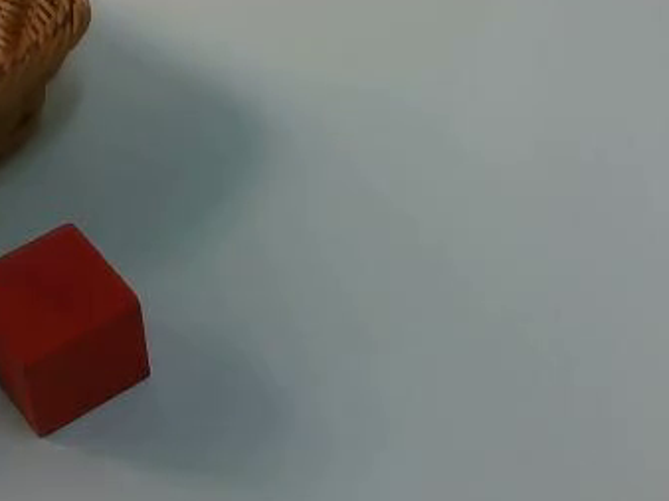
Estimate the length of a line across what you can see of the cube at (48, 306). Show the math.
Physical size ≈ 6.7 cm
Edges: (18, 247), (100, 406)
Size in pixels = √((100 - 18)² + (406 - 247)²) = 179 px
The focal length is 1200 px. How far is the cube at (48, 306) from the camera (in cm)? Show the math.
Depth = focal length · physical size / size in pixels = 1200 · 6.7 / 179 = 44.9 cm
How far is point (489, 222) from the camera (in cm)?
51.7
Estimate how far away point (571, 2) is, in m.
0.613
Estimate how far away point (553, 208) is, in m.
0.522
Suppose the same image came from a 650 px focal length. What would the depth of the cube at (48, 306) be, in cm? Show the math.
Depth = focal length · physical size / size in pixels = 650 · 6.7 / 179 = 24.3 cm
